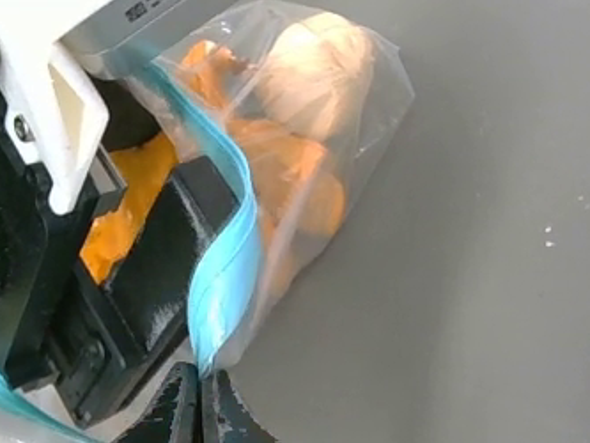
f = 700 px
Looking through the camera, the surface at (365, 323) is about 0.25m away.
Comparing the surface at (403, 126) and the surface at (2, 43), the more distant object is the surface at (403, 126).
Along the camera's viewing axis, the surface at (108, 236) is 0.20m out.
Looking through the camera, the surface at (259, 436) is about 0.10m away.
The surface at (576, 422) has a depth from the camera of 0.22m.
